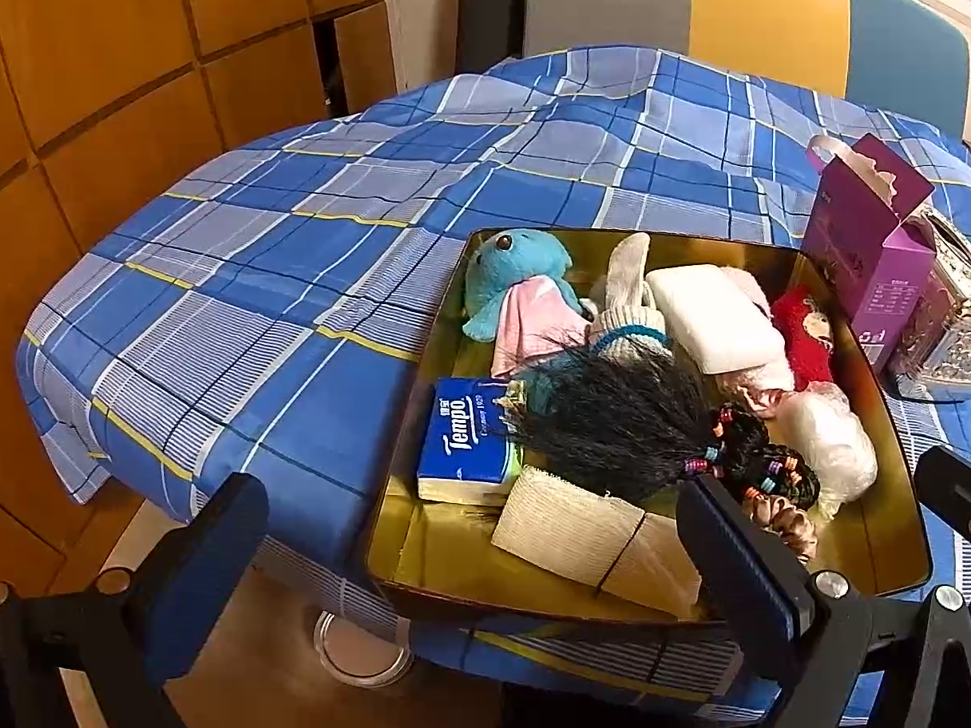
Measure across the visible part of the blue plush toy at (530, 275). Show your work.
Actual span ~ 7.9 cm
Opposite edges: (465, 296), (571, 263)
Span in the image = sqrt((571 - 465)**2 + (296 - 263)**2) = 111 px
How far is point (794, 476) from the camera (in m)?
0.211
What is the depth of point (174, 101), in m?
0.714
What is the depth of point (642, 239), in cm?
33.0
